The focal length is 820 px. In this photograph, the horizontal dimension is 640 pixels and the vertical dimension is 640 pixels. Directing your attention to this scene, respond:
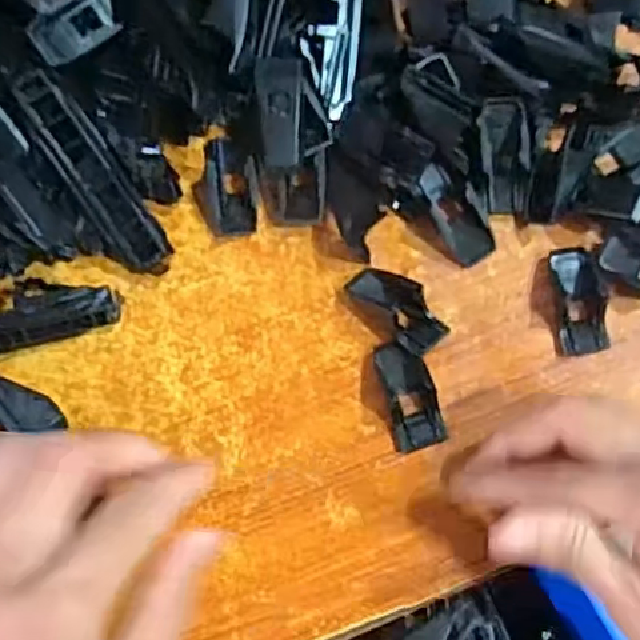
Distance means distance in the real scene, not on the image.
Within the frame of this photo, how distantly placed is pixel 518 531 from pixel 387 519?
0.232 feet

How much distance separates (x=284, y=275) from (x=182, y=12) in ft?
0.33

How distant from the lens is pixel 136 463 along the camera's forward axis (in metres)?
0.25

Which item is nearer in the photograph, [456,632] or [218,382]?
[218,382]

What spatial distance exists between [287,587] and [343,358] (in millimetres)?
89

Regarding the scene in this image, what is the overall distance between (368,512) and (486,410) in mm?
59

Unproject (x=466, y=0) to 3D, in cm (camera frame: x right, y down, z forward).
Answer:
(5.8, -12.0, 33.0)

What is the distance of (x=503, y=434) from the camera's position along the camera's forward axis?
10.89 inches

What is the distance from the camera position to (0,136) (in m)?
0.32

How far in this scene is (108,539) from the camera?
0.741ft

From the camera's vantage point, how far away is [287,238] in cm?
33.4

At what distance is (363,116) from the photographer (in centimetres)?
33.6

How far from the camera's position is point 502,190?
0.33 meters

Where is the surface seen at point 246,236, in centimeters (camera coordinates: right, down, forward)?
(-2.7, -3.1, 33.5)

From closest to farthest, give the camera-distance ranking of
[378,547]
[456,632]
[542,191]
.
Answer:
[378,547], [542,191], [456,632]

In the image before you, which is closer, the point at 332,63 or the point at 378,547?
the point at 378,547

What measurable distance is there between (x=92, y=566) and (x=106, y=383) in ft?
0.37

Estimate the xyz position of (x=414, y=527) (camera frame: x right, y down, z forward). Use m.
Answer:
(0.035, 0.077, 0.293)

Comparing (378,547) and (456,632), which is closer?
(378,547)

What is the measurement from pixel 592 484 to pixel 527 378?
8.1 centimetres

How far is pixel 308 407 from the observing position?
0.31 meters

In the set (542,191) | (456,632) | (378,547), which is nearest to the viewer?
(378,547)

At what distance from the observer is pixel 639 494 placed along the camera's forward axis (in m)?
0.22
